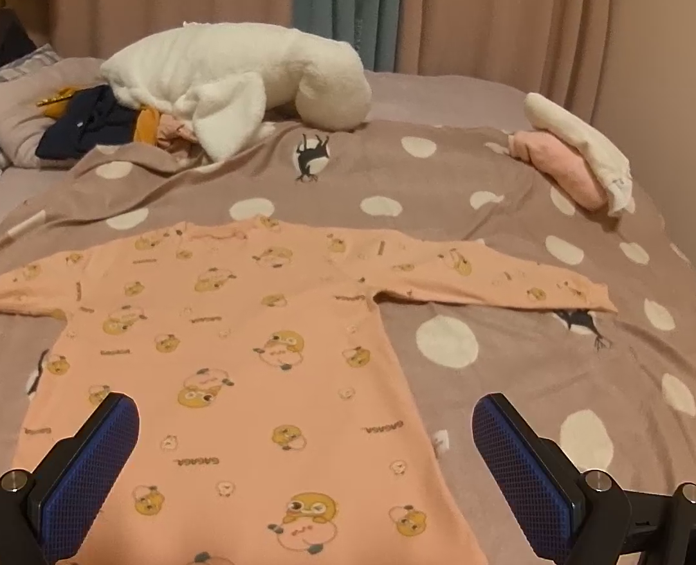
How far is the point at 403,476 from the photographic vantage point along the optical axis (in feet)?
0.89

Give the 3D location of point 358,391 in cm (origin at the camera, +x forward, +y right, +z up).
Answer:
(33.4, 1.0, -9.4)

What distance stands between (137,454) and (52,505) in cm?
23.8

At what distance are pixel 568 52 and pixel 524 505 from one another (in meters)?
1.70

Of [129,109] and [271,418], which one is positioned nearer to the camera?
[271,418]

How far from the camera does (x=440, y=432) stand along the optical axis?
30.7 centimetres

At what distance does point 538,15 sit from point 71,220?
160.4cm

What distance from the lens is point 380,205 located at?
0.61m

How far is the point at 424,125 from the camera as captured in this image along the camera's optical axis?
79.1cm

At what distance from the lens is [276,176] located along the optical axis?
662 mm

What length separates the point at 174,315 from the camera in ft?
1.25

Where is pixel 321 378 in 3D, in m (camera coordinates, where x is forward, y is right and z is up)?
(0.341, -0.022, -0.084)

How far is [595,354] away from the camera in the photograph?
38.9cm

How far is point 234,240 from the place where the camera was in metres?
0.50

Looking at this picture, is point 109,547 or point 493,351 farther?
point 493,351

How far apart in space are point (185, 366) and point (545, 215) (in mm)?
613

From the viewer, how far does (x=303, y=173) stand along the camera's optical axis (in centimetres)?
66.8

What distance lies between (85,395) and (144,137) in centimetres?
53.1

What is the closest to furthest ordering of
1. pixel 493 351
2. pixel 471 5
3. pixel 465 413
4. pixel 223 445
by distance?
pixel 223 445, pixel 465 413, pixel 493 351, pixel 471 5

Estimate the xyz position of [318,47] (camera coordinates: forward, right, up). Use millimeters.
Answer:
(599, -42, 404)

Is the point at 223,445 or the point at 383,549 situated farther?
the point at 223,445

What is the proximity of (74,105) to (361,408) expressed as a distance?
0.82 m

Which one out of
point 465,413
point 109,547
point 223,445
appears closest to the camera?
point 109,547
